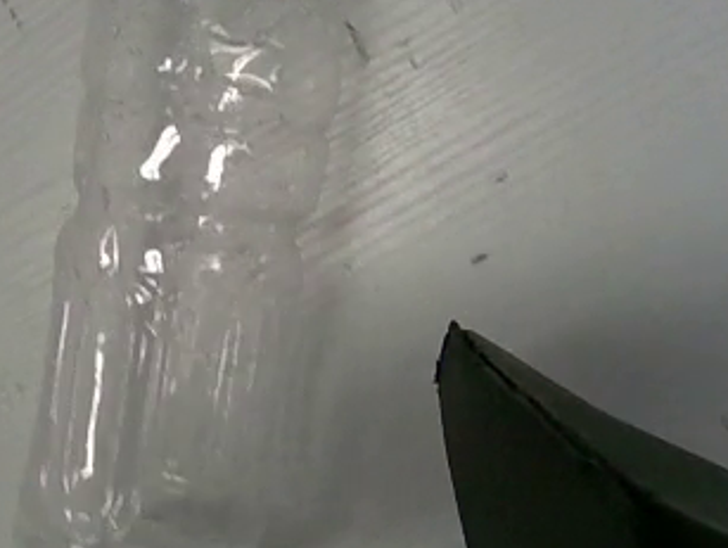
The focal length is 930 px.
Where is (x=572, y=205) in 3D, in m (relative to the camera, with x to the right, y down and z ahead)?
(0.053, -0.018, 0.252)

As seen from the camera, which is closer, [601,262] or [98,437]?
[98,437]

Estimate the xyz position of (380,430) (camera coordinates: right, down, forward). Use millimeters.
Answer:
(4, 43, 259)

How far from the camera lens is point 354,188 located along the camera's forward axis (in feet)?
0.845

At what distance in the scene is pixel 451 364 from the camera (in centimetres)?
15.0

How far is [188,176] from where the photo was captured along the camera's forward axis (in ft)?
0.776

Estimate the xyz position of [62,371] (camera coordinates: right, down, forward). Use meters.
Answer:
(-0.076, 0.025, 0.228)

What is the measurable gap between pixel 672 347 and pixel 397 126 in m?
0.091

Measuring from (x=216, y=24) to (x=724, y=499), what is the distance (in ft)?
0.651

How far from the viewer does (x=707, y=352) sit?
0.250 m

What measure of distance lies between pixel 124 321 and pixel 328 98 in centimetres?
8.3

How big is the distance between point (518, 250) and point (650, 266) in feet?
0.109

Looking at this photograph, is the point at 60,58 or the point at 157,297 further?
the point at 60,58

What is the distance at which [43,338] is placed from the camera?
0.269 meters

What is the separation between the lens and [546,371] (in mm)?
254

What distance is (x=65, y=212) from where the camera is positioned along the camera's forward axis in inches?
10.47

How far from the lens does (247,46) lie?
0.252 metres

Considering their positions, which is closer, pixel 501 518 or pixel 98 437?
pixel 501 518

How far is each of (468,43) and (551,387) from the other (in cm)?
15.1

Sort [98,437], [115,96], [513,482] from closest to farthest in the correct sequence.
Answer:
[513,482] < [98,437] < [115,96]

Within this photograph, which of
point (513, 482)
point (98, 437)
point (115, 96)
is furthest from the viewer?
point (115, 96)

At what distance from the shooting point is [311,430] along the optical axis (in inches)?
10.26

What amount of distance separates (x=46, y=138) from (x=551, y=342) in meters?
0.155
